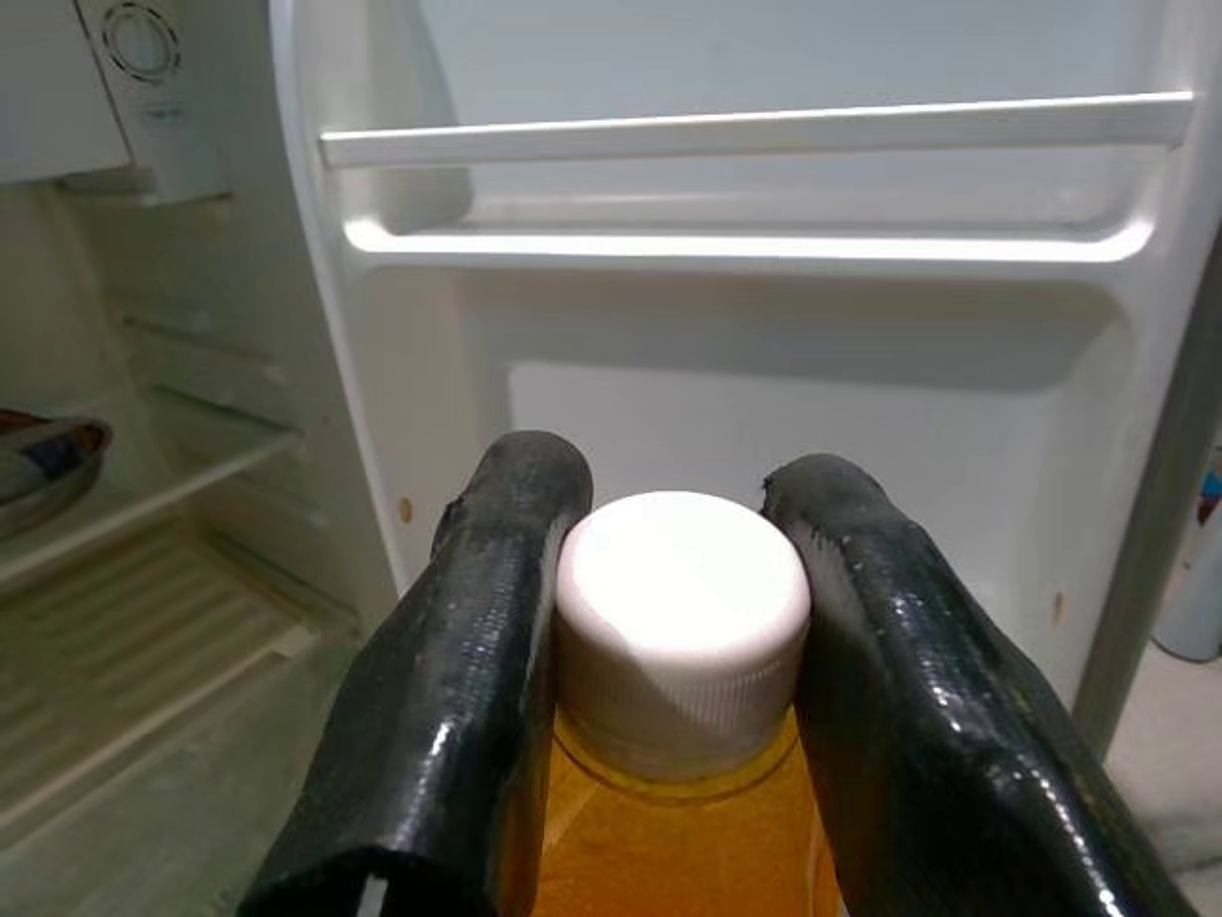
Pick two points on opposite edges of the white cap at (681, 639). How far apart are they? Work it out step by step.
Real size ~ 3.1 cm
Edges: (676, 780), (687, 494)
Apparent size = sqrt((687 - 676)**2 + (780 - 494)**2) = 286 px
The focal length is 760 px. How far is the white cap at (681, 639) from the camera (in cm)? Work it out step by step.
Distance from the camera = focal length * real size / apparent size = 760 * 3.1 / 286 = 8.2 cm
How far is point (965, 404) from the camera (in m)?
0.32
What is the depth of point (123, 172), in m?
0.45
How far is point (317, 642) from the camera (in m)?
0.62
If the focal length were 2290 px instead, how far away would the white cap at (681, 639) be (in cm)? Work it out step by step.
Distance from the camera = focal length * real size / apparent size = 2290 * 3.1 / 286 = 24.8 cm
